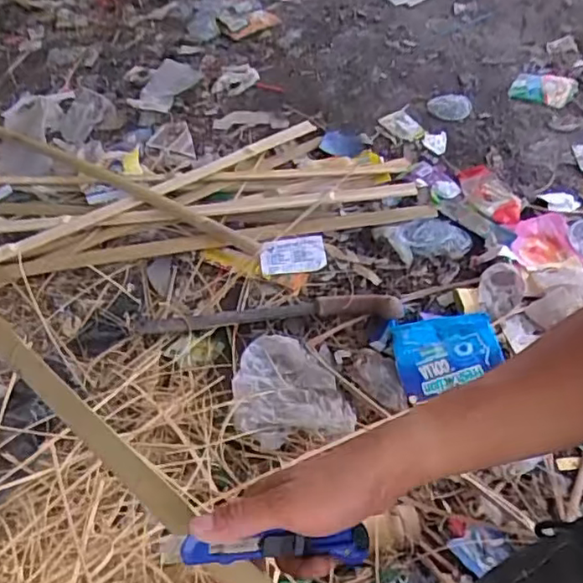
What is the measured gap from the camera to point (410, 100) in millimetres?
1238

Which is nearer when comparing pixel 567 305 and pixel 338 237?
pixel 567 305

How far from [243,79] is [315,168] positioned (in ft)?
1.096

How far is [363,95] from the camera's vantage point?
125.6cm

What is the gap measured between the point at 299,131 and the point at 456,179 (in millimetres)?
331

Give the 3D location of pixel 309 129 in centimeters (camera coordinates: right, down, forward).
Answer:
(3.6, -32.6, 121.3)

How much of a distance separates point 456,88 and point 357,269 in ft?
1.812

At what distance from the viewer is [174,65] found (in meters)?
1.378

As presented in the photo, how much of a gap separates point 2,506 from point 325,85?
3.274 feet

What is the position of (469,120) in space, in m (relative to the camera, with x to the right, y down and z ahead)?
(0.354, -0.341, 1.202)

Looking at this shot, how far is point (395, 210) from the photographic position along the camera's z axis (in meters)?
1.052

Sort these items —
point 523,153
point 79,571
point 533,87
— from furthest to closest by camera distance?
point 533,87 > point 523,153 > point 79,571

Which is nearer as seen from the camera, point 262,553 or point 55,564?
point 262,553

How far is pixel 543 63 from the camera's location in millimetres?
1311

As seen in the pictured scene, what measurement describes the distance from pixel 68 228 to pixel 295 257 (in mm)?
401

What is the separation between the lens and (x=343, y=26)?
1.428 meters

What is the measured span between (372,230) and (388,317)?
18.4 centimetres

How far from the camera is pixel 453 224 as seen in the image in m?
1.027

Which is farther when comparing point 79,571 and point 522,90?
point 522,90

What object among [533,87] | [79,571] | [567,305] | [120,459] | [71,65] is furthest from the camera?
[71,65]

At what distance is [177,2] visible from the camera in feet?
5.180

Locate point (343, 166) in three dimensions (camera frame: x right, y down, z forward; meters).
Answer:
(0.095, -0.231, 1.115)

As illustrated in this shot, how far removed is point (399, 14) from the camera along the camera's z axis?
1471 mm
